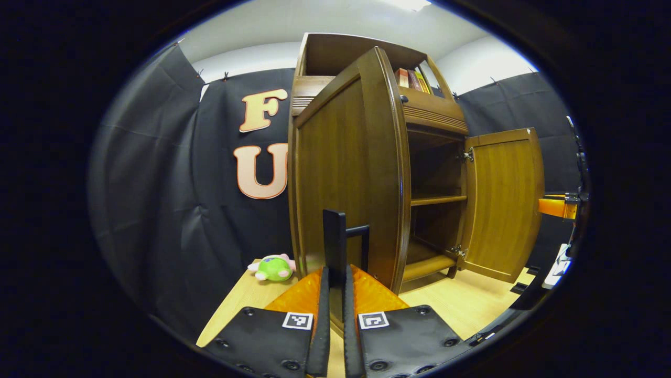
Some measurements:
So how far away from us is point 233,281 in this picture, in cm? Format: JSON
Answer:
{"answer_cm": 75.0}
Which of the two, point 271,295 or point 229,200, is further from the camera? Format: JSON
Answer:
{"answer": "point 229,200"}
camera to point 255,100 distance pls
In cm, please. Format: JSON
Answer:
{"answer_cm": 77.8}
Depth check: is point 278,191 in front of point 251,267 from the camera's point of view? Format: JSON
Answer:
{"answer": false}
